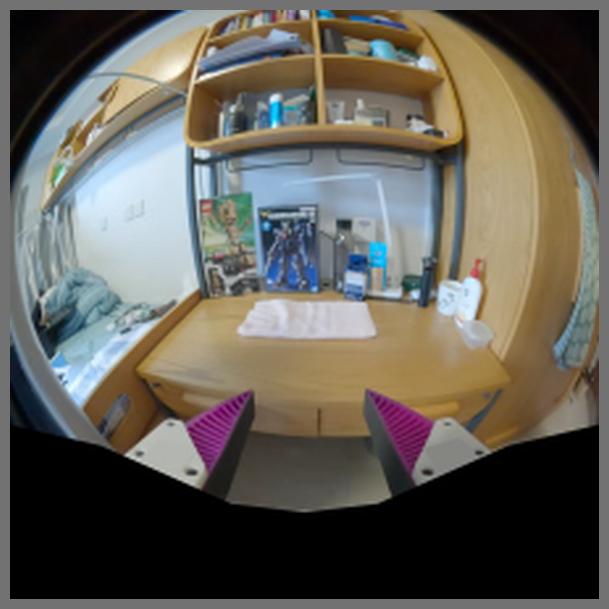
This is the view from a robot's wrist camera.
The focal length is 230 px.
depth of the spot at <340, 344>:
537 millimetres
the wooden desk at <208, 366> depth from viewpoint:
478 millimetres
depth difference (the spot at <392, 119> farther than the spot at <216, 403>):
192 millimetres
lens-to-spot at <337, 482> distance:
829 millimetres
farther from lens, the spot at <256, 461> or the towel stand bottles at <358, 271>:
The spot at <256, 461>
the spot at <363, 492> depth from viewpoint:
756 millimetres
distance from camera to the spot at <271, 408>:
415 millimetres
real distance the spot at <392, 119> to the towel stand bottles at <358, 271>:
636 millimetres
